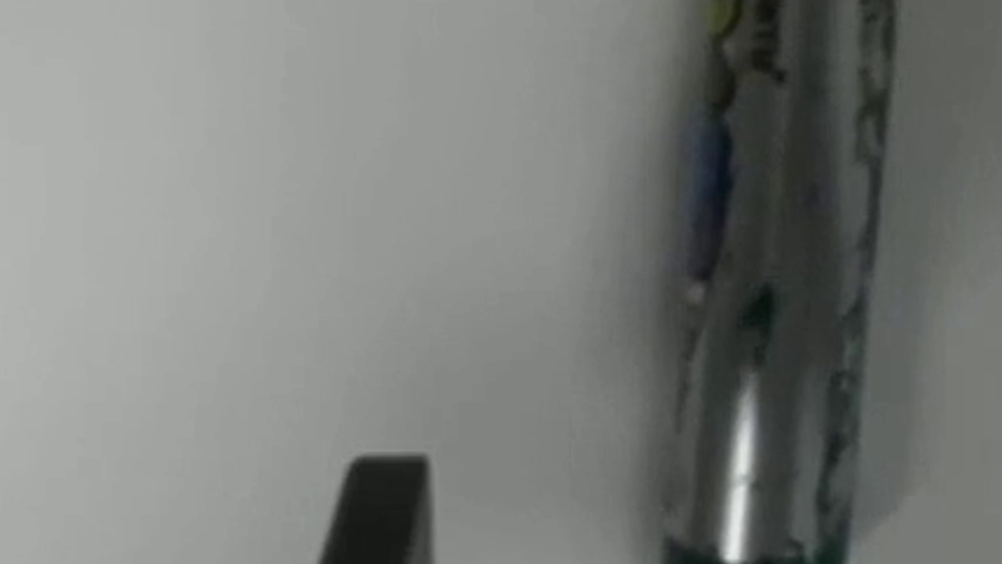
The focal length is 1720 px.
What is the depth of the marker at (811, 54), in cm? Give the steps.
Actual size: about 1.8 cm
Endpoints: (708, 44), (892, 62)
Size in the image = sqrt((892 - 708)^2 + (62 - 44)^2) = 185 px
Distance = focal length * actual size / size in the image = 1720 * 1.8 / 185 = 16.7 cm
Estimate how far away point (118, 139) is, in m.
0.185
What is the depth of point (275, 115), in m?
0.183
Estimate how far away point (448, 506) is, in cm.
19.8
